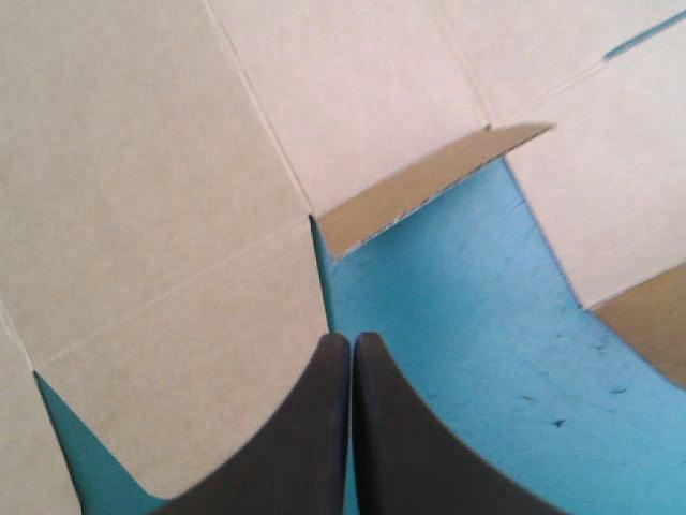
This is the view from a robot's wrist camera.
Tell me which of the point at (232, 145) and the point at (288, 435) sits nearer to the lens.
point at (288, 435)

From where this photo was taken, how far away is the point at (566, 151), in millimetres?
265

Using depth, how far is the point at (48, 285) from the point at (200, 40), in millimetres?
157

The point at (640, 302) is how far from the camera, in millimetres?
262

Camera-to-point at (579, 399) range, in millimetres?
271

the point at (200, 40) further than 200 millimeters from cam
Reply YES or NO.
YES

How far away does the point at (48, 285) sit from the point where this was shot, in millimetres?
293

